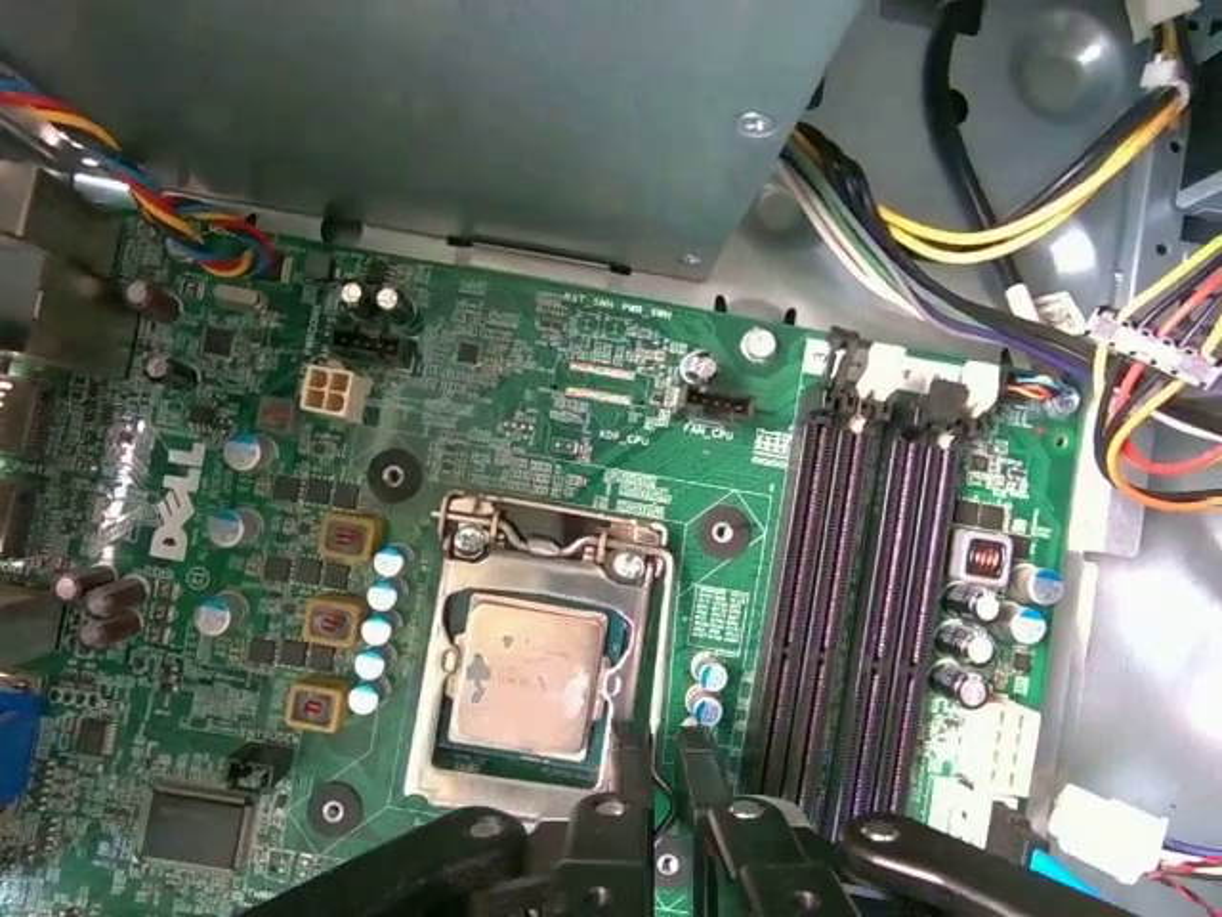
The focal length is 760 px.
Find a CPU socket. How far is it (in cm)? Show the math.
Location: (548, 591)
Endpoints: (427, 646), (662, 675)
Apparent size = sqrt((662 - 427)^2 + (675 - 646)^2) = 237 px
Actual size ≈ 5.2 cm
Distance from the camera = focal length * actual size / apparent size = 760 * 5.2 / 237 = 16.7 cm
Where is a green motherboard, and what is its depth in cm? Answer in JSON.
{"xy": [524, 390], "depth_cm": 17.0}
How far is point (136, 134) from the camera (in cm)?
14.7
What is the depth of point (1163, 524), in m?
0.191
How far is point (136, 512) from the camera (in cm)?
16.5
